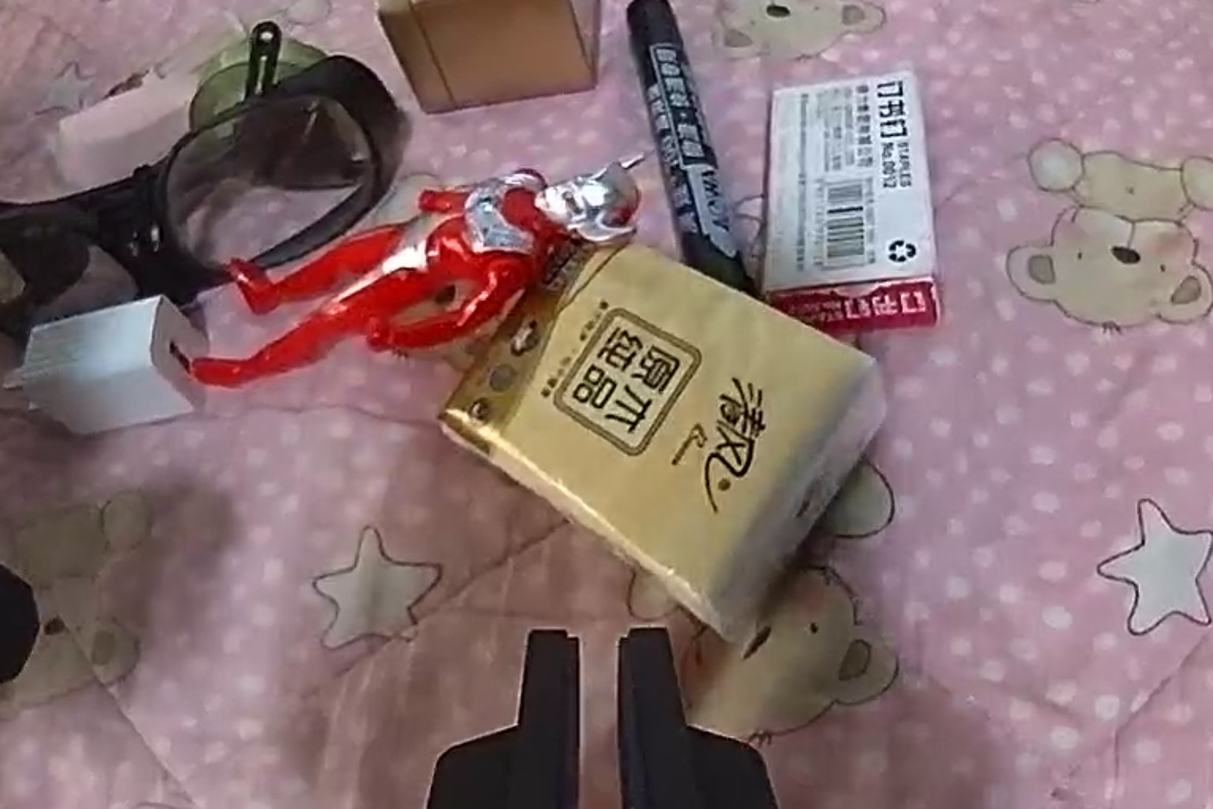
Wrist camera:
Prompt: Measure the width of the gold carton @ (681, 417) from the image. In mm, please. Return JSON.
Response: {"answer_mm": 52}

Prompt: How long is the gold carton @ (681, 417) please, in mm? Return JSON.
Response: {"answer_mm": 74}

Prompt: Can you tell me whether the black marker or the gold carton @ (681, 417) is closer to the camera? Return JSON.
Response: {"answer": "gold carton"}

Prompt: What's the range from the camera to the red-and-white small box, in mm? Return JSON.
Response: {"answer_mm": 209}

